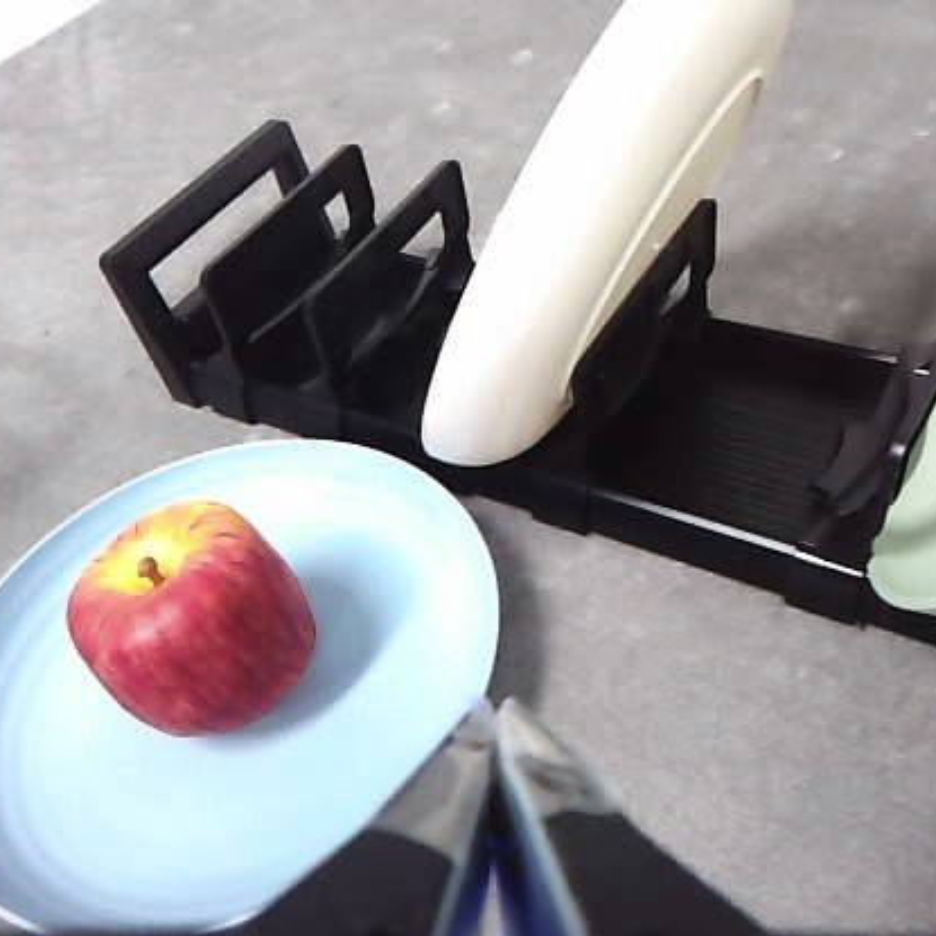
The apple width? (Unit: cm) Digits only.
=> 7.3
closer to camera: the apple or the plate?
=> apple
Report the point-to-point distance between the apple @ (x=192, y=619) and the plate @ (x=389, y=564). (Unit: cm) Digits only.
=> 9.4
